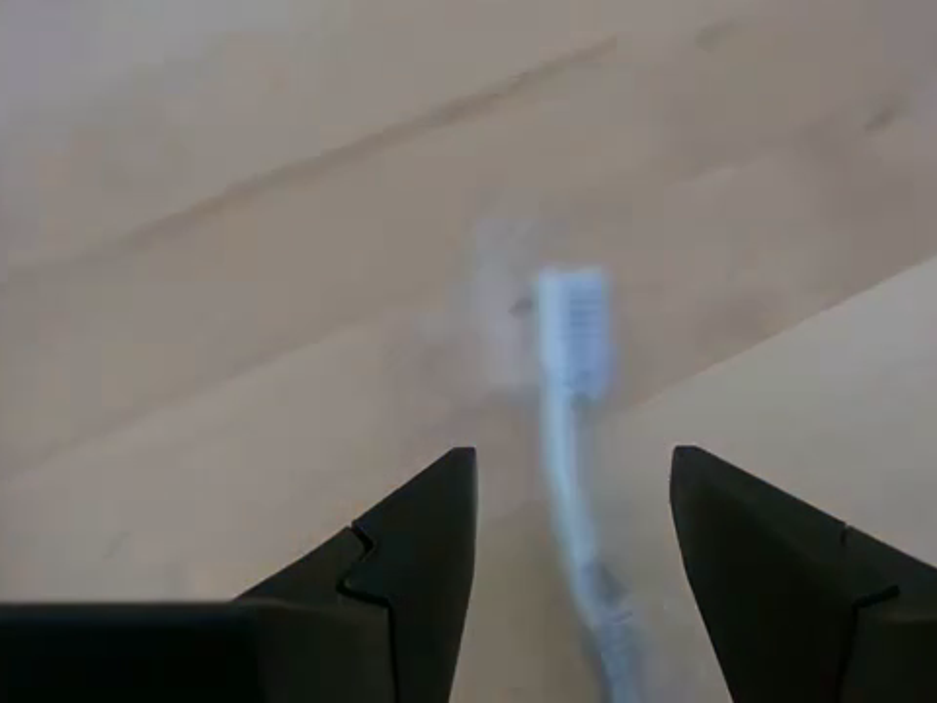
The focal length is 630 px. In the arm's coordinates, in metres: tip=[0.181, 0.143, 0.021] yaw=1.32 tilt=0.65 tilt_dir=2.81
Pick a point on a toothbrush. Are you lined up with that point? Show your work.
Toothbrush: at (570, 418)
Spot straight below the gripper: (548, 488)
Error right in the image ≈ 0.006 m
Error up in the image ≈ 0.016 m
Image right, in the arm's axes = (cos(yaw), sin(yaw)) = (cos(1.32), sin(1.32)) = (0.248, 0.969)
Image up, in the arm's axes = (-sin(yaw), cos(yaw)) = (-0.969, 0.248)
Move = error right × image right + error up × image up = 0.006 × (0.248, 0.969) + 0.016 × (-0.969, 0.248) = (-0.014, 0.010) m
Goal = tip + move = (0.181, 0.143) + (-0.014, 0.010) = (0.167, 0.153) m
Distance to move = √((-0.014)² + 0.010²) = 0.017 m
Lined up (within 0.02 m)? 0.017 < 0.02, so yes
